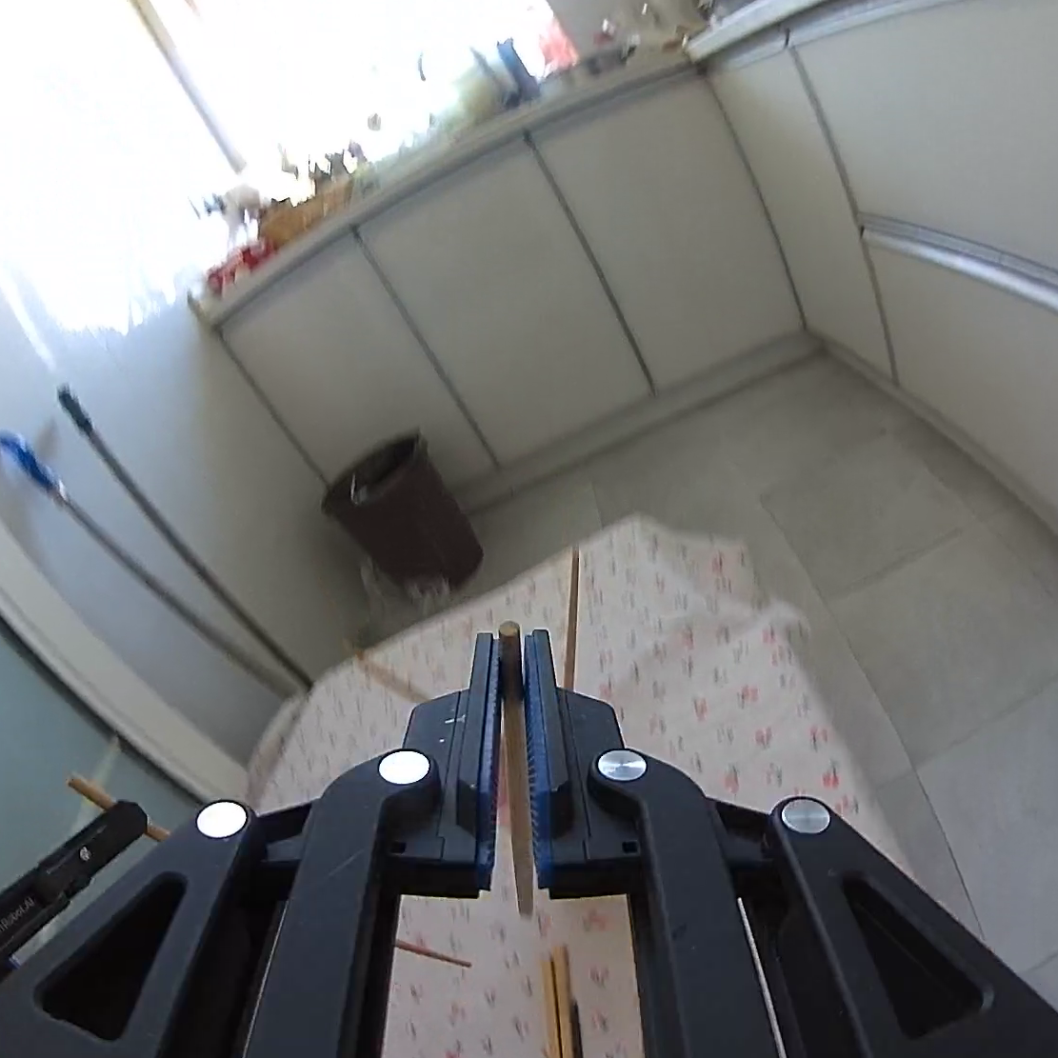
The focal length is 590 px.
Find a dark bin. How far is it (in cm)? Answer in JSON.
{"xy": [392, 501], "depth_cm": 110.2}
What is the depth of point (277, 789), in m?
0.61
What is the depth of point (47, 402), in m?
0.67
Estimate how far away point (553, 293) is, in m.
1.17
